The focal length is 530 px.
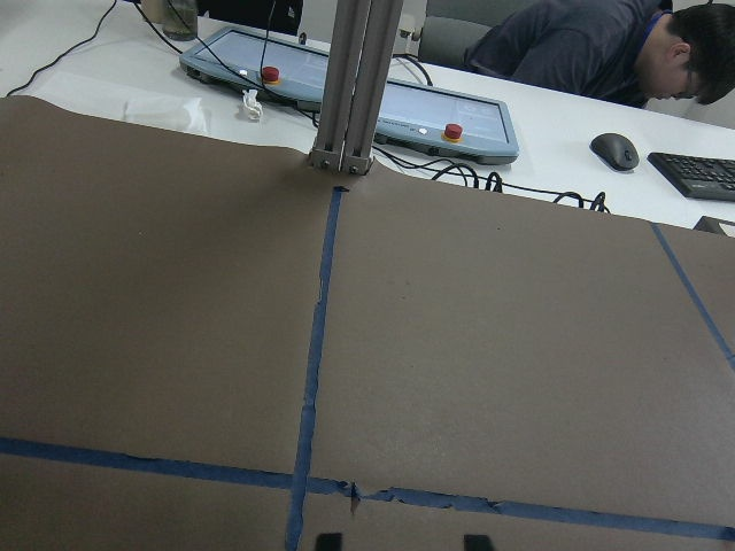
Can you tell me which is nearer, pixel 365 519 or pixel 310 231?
pixel 365 519

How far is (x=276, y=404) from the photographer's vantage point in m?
0.382

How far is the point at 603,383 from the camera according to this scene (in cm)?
46.0

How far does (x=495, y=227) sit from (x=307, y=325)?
0.270 m

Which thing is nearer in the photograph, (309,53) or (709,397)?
(709,397)

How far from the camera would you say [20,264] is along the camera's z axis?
1.411ft

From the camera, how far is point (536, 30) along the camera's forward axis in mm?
1503

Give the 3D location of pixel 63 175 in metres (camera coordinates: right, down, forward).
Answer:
(-0.298, -0.102, 0.523)

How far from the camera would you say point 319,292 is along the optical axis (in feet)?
1.554

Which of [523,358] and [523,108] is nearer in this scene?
[523,358]

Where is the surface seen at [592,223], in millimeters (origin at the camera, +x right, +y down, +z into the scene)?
(274, -68, 653)

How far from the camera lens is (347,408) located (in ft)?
1.282

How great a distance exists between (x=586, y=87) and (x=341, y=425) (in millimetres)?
1380

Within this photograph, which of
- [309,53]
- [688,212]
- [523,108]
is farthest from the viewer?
[523,108]

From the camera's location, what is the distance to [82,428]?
34.0 centimetres

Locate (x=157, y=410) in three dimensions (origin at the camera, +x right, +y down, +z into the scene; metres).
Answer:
(-0.142, 0.089, 0.360)

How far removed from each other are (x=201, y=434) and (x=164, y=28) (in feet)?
3.160

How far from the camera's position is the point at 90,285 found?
1.405ft

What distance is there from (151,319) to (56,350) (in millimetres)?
67

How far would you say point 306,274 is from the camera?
0.486 metres

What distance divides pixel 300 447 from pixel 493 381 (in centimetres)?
16.9

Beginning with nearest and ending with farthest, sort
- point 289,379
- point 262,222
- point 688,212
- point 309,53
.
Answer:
1. point 289,379
2. point 262,222
3. point 688,212
4. point 309,53

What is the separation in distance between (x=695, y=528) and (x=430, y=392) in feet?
0.678
